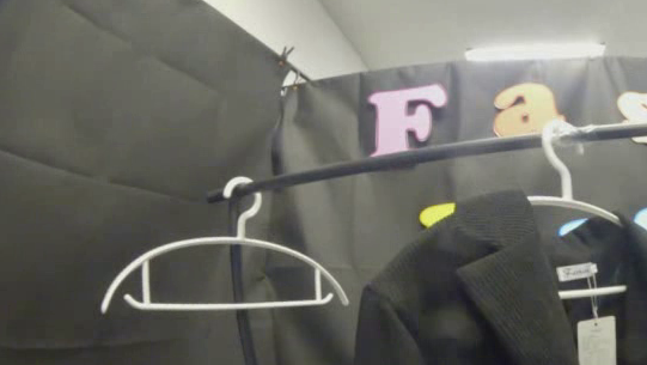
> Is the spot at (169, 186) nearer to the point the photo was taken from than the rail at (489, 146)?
no
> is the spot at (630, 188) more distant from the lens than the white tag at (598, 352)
yes
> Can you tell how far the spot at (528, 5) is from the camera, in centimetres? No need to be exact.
237
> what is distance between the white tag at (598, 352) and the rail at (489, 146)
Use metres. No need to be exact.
0.32
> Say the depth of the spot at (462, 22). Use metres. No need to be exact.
2.83
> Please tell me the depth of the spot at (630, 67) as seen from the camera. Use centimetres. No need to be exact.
101
